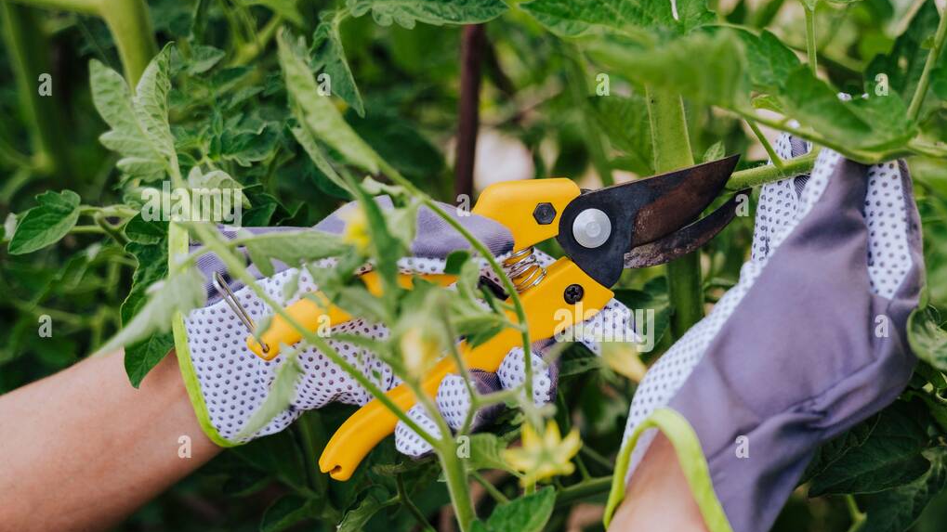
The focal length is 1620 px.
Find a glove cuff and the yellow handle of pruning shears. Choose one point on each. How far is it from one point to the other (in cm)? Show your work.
Glove cuff: pixel (182, 345), depth ≈ 63.0 cm
Yellow handle of pruning shears: pixel (494, 203), depth ≈ 62.1 cm
Gap in the image plane ≈ 13.3 cm
Depth gap = 63.0 - 62.1 = 0.9 cm
Distance = √(gap in the image plane² + depth gap²) = √(13.3² + 0.9²) = 13.3 cm
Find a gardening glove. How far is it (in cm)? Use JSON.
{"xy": [321, 377], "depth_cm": 64.2}
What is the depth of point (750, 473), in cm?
55.4
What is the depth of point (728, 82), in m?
0.480
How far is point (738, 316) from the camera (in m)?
0.574
